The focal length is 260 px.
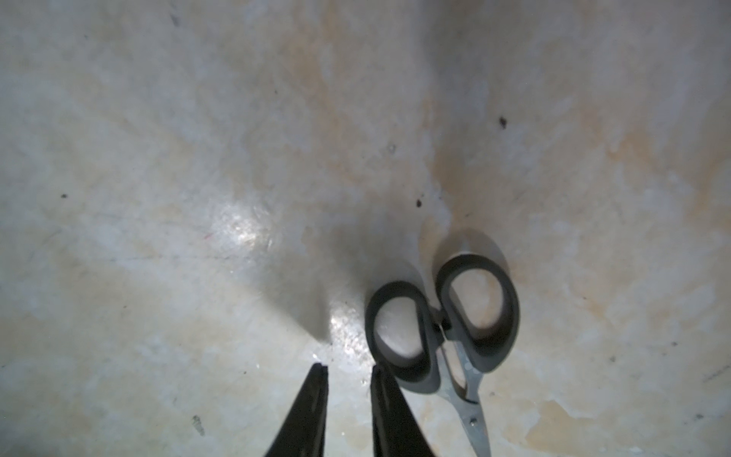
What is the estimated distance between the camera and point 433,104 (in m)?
0.081

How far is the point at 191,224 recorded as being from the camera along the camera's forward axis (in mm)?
90

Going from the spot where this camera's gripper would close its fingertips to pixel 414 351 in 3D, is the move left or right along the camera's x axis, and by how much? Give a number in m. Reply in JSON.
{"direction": "right", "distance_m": 0.025}

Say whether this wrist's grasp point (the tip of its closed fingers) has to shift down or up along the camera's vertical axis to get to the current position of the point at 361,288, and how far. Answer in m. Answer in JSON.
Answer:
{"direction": "up", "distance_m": 0.029}

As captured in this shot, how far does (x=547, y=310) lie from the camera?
10.5 centimetres

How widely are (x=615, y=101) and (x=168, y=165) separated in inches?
5.80

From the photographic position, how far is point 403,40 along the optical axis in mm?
76

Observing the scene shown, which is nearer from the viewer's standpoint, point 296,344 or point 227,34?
point 227,34

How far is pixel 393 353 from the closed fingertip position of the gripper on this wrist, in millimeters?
20

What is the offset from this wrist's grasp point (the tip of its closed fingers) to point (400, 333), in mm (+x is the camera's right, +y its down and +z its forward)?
(18, -10, 10)

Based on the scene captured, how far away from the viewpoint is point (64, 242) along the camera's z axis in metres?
0.091

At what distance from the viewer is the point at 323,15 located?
0.074 metres

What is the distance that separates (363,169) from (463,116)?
0.036m

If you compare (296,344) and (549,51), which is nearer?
(549,51)

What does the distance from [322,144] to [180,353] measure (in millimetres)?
99

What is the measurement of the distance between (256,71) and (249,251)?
0.183 feet

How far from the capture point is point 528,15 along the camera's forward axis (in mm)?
75

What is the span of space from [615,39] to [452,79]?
0.050 m

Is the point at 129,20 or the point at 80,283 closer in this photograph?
the point at 129,20

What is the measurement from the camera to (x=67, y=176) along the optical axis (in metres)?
0.084

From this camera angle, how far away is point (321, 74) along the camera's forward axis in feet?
0.256

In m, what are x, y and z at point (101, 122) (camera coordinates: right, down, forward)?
(-0.080, -0.031, 0.080)

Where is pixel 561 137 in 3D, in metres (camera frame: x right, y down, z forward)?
(0.069, -0.029, 0.085)

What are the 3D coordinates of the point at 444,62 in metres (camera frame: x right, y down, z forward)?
(0.027, -0.048, 0.078)

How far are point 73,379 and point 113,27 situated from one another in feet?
0.422
